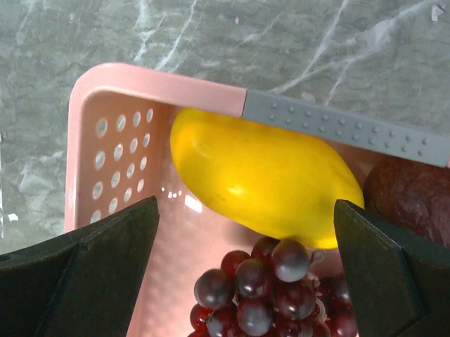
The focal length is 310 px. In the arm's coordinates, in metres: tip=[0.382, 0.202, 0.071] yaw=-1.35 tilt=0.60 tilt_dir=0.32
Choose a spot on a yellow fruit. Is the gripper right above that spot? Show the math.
Yellow fruit: pixel (266, 173)
Spot straight below the gripper: (246, 202)
Offset right in the image: about 0.009 m
Offset up in the image: about 0.014 m
Image right, in the arm's axes = (cos(yaw), sin(yaw)) = (cos(-1.35), sin(-1.35)) = (0.219, -0.976)
Image up, in the arm's axes = (-sin(yaw), cos(yaw)) = (0.976, 0.219)
Move = offset right * image right + offset up * image up = 0.009 * (0.219, -0.976) + 0.014 * (0.976, 0.219) = (0.016, -0.006) m
New position = tip + move = (0.382, 0.202) + (0.016, -0.006) = (0.398, 0.196) m
Length of the move = sqrt(0.016^2 + (-0.006)^2) = 0.017 m
Lined up (within 0.02 m)? 0.017 < 0.02, so yes
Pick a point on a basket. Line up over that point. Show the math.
Basket: pixel (135, 108)
Spot straight below the gripper: (246, 202)
Offset right in the image: about -0.056 m
Offset up in the image: about 0.046 m
Image right, in the arm's axes = (cos(yaw), sin(yaw)) = (cos(-1.35), sin(-1.35)) = (0.219, -0.976)
Image up, in the arm's axes = (-sin(yaw), cos(yaw)) = (0.976, 0.219)
Move = offset right * image right + offset up * image up = -0.056 * (0.219, -0.976) + 0.046 * (0.976, 0.219) = (0.033, 0.065) m
New position = tip + move = (0.382, 0.202) + (0.033, 0.065) = (0.415, 0.267) m
Length of the move = sqrt(0.033^2 + 0.065^2) = 0.073 m
Lined up before the move (within 0.02 m)? 0.073 >= 0.02, so no
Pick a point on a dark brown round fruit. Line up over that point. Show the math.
Dark brown round fruit: pixel (417, 193)
Spot straight below the gripper: (246, 202)
Offset right in the image: about 0.086 m
Offset up in the image: about 0.004 m
Image right, in the arm's axes = (cos(yaw), sin(yaw)) = (cos(-1.35), sin(-1.35)) = (0.219, -0.976)
Image up, in the arm's axes = (-sin(yaw), cos(yaw)) = (0.976, 0.219)
Move = offset right * image right + offset up * image up = 0.086 * (0.219, -0.976) + 0.004 * (0.976, 0.219) = (0.023, -0.083) m
New position = tip + move = (0.382, 0.202) + (0.023, -0.083) = (0.405, 0.119) m
Length of the move = sqrt(0.023^2 + (-0.083)^2) = 0.086 m
Lined up before the move (within 0.02 m)? 0.086 >= 0.02, so no
